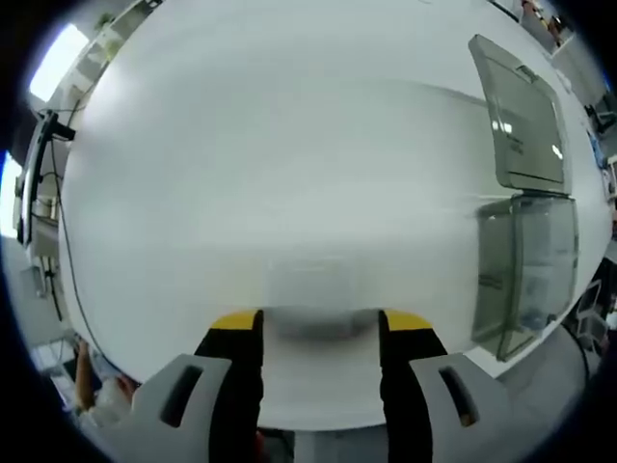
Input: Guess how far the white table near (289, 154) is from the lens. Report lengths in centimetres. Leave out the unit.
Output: 12.9
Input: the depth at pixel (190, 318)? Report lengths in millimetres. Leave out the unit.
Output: 123
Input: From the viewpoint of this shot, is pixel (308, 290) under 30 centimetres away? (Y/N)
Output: Y.
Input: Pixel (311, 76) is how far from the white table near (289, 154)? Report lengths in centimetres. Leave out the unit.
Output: 7.4
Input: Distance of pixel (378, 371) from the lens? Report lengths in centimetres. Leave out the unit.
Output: 11.7
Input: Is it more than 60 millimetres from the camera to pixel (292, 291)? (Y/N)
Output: Y.
